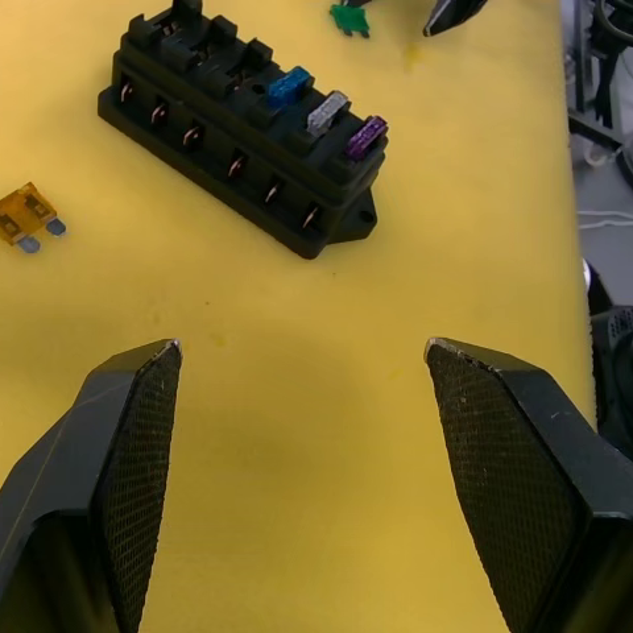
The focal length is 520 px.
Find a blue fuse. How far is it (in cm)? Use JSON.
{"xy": [285, 89], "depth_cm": 16.3}
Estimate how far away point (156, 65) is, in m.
0.166
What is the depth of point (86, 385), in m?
0.074
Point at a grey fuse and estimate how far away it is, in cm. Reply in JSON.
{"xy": [327, 114], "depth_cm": 16.1}
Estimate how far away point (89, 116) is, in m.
0.189
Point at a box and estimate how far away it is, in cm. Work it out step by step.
Position in the image: (238, 133)
Edges: (120, 43), (375, 210)
Apparent span = sqrt((375 - 120)^2 + (210 - 43)^2) = 305 px
True span: about 10.2 cm
Distance from the camera = focal length * true span / apparent span = 520 * 10.2 / 305 = 17.4 cm
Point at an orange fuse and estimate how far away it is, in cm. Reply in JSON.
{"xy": [20, 215], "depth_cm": 15.6}
